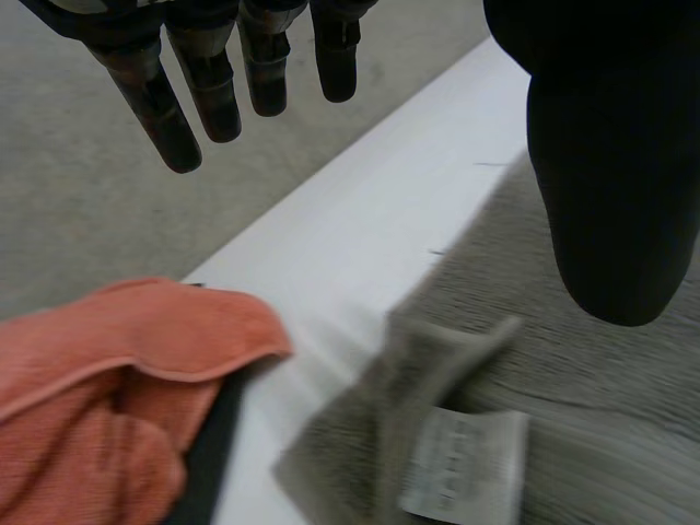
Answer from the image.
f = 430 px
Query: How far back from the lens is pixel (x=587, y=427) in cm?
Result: 17.5
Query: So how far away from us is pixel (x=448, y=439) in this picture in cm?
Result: 20.0
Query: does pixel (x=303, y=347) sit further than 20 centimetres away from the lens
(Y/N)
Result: Y
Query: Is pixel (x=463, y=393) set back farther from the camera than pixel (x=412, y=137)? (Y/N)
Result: N
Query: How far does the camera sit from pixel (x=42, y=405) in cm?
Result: 23.8
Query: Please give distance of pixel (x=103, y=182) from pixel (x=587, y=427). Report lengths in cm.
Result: 61.1
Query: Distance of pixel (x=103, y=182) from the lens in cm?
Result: 57.1
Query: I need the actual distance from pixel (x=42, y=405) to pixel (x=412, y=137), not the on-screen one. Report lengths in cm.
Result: 49.7
